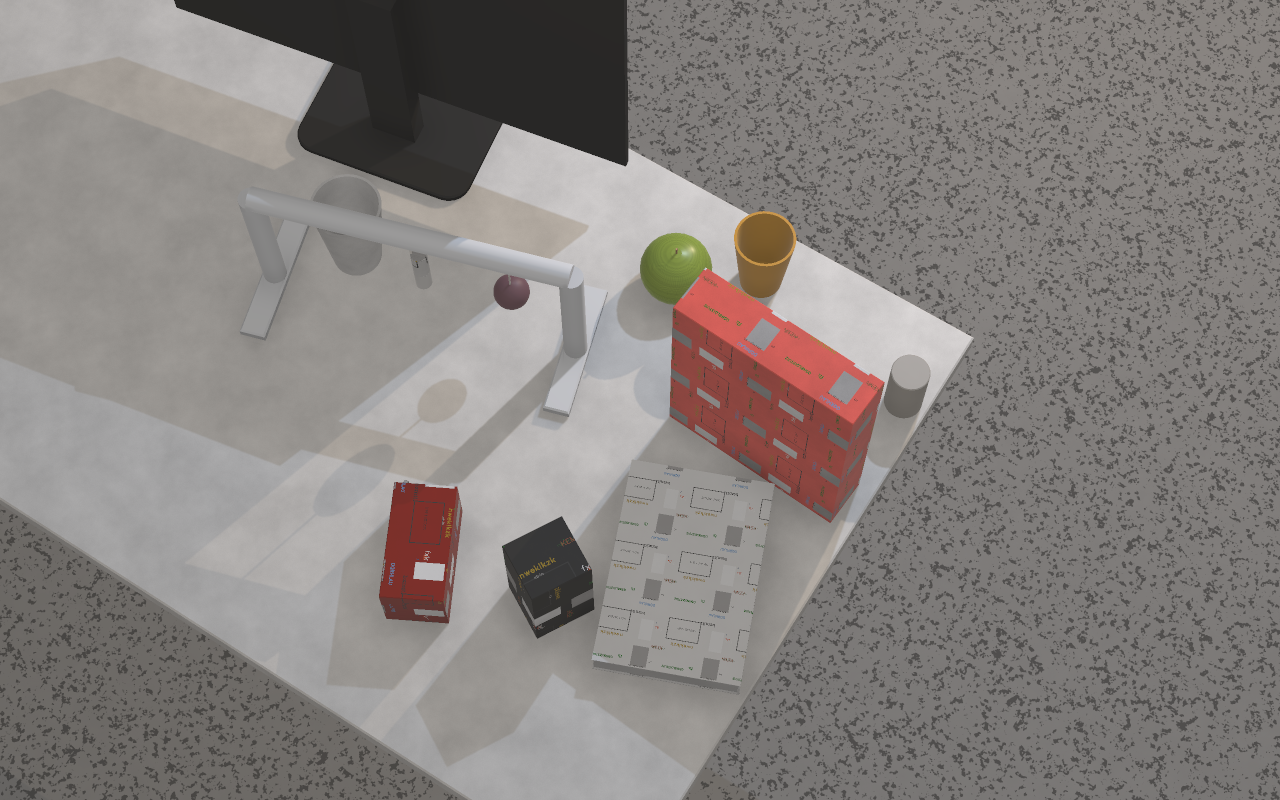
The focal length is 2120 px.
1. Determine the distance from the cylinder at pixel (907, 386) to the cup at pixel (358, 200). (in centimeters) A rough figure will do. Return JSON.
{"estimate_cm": 63}
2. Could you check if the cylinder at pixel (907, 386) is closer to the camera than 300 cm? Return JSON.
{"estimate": true}
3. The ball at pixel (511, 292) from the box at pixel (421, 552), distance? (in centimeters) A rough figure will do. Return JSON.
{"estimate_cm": 30}
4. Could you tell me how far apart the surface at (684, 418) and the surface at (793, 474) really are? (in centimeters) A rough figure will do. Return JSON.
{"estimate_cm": 15}
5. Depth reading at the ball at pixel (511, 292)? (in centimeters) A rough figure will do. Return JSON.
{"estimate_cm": 228}
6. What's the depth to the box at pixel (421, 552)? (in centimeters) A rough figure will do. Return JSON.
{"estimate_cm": 222}
